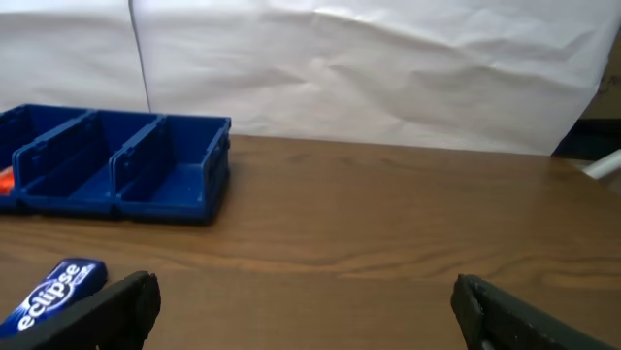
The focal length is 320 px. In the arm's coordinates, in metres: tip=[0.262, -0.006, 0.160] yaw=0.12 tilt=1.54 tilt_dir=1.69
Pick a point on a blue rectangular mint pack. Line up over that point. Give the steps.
Blue rectangular mint pack: at (76, 278)
Spot straight below the gripper: below the picture
Offset right in the picture ≈ -0.192 m
Offset up in the picture ≈ 0.115 m
Picture right, in the arm's axes = (cos(yaw), sin(yaw)) = (cos(0.12), sin(0.12)) = (0.993, 0.120)
Picture up, in the arm's axes = (-sin(yaw), cos(yaw)) = (-0.120, 0.993)
Move = offset right * picture right + offset up * picture up = -0.192 * (0.993, 0.120) + 0.115 * (-0.120, 0.993) = (-0.204, 0.091) m
Target = tip + move = (0.262, -0.006) + (-0.204, 0.091) = (0.058, 0.085) m
Distance to move = sqrt((-0.204)^2 + 0.091^2) = 0.223 m
Lined up before moving (within 0.02 m)? 0.223 >= 0.02, so no
